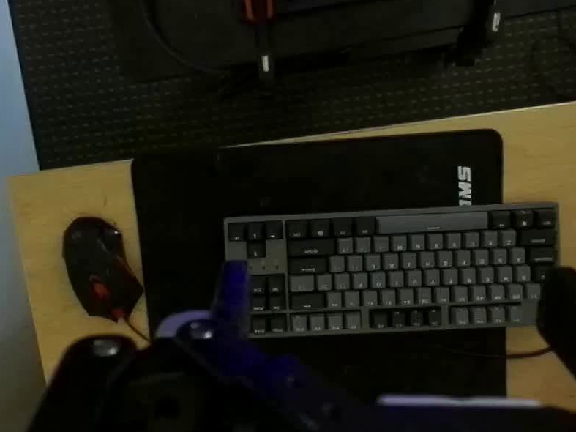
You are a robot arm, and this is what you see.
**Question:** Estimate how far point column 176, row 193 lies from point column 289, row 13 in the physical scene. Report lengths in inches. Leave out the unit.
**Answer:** 8.9

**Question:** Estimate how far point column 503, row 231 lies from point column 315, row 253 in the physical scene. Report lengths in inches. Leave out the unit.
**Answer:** 7.9

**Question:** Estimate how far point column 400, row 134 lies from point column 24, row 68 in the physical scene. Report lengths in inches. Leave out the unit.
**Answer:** 44.2

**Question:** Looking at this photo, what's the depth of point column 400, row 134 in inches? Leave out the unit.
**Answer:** 22.8

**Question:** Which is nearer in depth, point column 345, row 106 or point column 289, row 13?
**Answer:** point column 289, row 13

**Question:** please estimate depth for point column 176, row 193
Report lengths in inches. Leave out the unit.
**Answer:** 23.4

